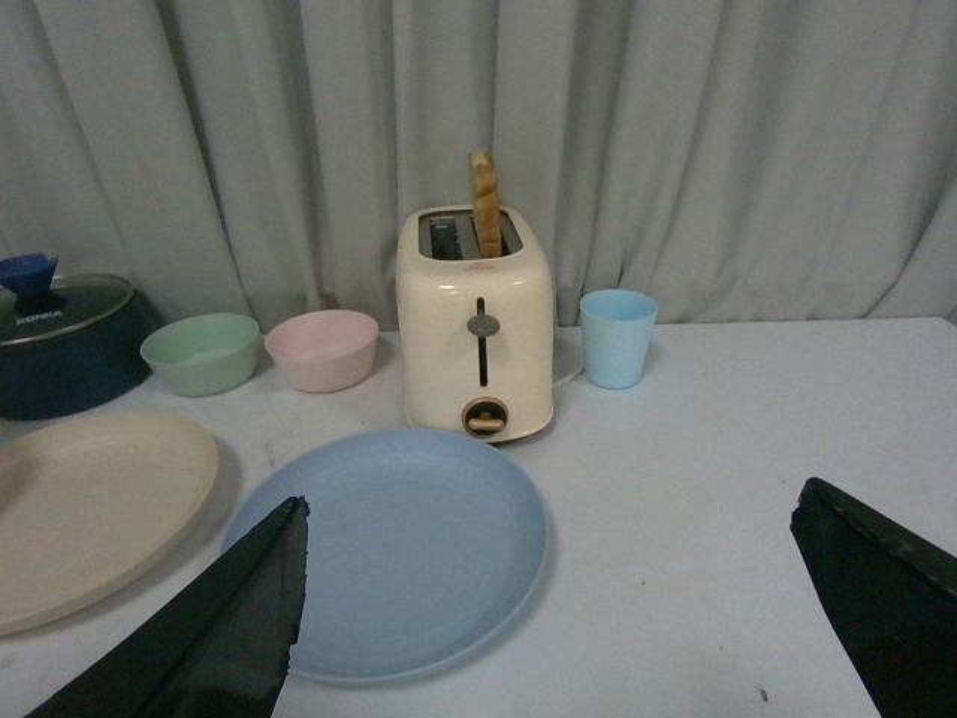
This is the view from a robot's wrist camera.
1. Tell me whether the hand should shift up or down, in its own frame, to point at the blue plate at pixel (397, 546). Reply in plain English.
Move the gripper down.
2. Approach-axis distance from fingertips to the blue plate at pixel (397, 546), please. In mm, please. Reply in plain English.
About 231 millimetres along the axis.
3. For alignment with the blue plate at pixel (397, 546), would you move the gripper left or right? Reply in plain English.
Going by the photo, left.
